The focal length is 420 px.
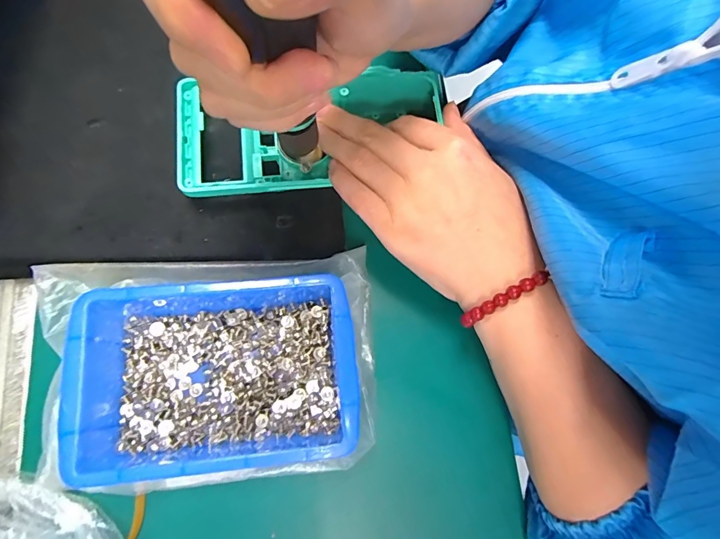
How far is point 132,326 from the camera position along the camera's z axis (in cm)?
25.8

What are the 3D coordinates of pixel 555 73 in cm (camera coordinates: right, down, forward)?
(10.7, -10.7, 23.1)

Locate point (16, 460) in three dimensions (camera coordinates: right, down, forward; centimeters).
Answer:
(-20.6, 11.5, 25.1)

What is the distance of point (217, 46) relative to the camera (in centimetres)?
12.9

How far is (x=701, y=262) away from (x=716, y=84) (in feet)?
0.249

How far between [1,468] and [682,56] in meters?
0.416

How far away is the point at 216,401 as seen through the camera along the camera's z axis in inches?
10.07

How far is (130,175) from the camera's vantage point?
274 mm

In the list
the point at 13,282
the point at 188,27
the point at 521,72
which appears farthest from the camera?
the point at 13,282

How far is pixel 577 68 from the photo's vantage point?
22.6cm

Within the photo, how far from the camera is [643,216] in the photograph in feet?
0.615

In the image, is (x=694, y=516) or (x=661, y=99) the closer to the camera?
(x=694, y=516)

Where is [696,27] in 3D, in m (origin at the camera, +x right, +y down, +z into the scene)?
(0.149, -0.107, 0.186)

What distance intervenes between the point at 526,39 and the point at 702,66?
114mm

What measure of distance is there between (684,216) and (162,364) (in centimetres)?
28.4

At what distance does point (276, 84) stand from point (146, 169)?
169 mm

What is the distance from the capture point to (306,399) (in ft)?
0.823

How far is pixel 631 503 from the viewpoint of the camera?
21.2 cm

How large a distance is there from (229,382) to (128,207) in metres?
0.128

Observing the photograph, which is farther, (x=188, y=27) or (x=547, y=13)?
(x=547, y=13)

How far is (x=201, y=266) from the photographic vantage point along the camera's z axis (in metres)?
0.267

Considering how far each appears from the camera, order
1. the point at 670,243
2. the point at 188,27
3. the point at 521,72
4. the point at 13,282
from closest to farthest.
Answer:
1. the point at 188,27
2. the point at 670,243
3. the point at 521,72
4. the point at 13,282

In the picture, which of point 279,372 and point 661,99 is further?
point 279,372
